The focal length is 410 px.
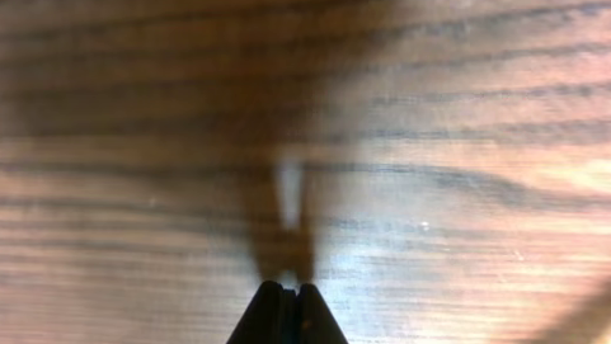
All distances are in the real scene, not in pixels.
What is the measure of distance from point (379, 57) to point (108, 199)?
0.199ft

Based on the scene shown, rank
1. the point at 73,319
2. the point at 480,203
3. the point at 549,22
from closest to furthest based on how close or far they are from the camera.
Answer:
the point at 549,22 < the point at 480,203 < the point at 73,319

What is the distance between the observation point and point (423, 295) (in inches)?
3.98

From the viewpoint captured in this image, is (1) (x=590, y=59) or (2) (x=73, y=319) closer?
(1) (x=590, y=59)

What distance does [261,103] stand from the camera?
2.82 inches

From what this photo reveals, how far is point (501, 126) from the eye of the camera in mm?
74

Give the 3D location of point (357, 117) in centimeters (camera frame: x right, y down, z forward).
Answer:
(0.9, -1.0, 7.3)

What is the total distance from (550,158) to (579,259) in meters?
0.031

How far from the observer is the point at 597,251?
92mm

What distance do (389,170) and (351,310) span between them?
0.141ft

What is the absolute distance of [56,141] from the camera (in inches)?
2.99

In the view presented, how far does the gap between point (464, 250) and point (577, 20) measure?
0.050 metres

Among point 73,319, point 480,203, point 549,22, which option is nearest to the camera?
point 549,22

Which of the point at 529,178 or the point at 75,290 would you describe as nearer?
the point at 529,178

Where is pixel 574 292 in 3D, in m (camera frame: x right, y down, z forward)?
(0.063, 0.028, 0.100)

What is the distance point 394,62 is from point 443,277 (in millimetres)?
55

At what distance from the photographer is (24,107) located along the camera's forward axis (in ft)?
0.235

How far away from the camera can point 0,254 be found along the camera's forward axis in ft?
0.309

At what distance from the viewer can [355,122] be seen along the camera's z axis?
74 millimetres

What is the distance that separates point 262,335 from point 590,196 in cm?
6.9

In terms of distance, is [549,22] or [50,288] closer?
[549,22]

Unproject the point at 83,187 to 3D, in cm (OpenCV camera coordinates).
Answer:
(-4.5, 0.3, 8.2)

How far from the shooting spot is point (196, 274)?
0.097m
